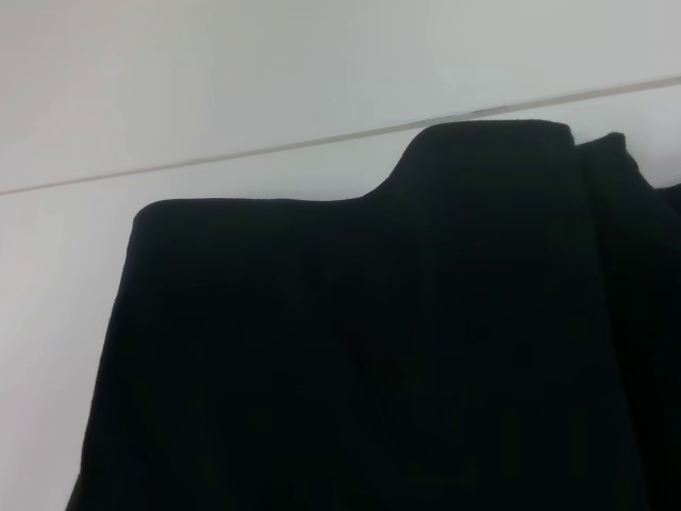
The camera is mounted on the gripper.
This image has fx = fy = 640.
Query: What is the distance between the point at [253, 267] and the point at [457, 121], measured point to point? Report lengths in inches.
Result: 4.3
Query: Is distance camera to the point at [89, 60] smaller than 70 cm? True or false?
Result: true
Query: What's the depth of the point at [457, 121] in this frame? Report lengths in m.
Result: 0.274
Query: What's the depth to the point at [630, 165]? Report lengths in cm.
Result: 23.6
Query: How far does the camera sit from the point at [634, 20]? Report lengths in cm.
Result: 28.0
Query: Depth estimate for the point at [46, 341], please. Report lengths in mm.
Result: 359
